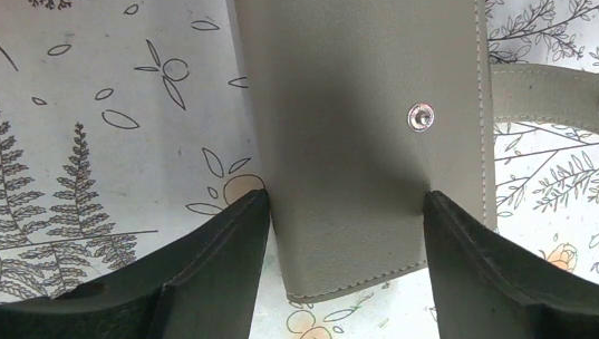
Need depth of the grey card holder seen at (358, 80) from the camera. (Unit: metres) Round it.
0.13
Need depth of the surface at (446, 181) from the camera. (Unit: metres) Round it.
0.15
Need depth of the surface at (1, 291) from the camera. (Unit: metres) Round it.
0.14
Need depth of the surface at (592, 195) from the camera. (Unit: metres) Round it.
0.19
Need depth of the surface at (357, 44) from the camera. (Unit: metres) Round it.
0.13
Need depth of the surface at (90, 94) from the camera. (Unit: metres) Round it.
0.14
How far into the scene is the surface at (364, 158), counting from the camera? (Unit: metres) Round it.
0.14
